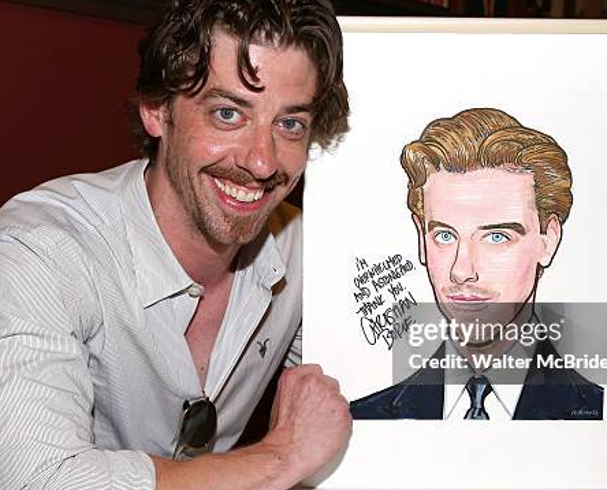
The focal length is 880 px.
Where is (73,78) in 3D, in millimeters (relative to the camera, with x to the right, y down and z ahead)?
(-646, -466, 2476)

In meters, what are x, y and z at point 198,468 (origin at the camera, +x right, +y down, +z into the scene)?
(-0.14, 0.29, 1.15)

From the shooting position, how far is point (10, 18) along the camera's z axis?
228 centimetres

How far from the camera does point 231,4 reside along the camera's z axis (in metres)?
1.41

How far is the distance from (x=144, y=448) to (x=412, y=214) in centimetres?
62

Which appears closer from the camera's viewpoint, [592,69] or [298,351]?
[592,69]

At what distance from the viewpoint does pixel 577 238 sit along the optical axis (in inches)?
51.2

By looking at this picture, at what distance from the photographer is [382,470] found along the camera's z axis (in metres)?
1.30

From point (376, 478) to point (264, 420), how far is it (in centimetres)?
138

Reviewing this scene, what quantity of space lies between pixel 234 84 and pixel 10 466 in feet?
2.08

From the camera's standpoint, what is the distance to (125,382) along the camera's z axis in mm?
1424

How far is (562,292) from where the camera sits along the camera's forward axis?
130 cm

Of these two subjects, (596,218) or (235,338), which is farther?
(235,338)

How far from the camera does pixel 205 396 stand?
59.1 inches

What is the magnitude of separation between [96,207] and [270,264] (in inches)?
13.3

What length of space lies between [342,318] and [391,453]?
211 millimetres

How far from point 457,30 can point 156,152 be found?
0.68m

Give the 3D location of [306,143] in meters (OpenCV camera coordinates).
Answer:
(0.01, -0.16, 1.36)

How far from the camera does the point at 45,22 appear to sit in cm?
238

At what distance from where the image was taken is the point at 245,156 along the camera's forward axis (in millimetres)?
1388

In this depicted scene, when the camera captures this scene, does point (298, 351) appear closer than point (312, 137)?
No
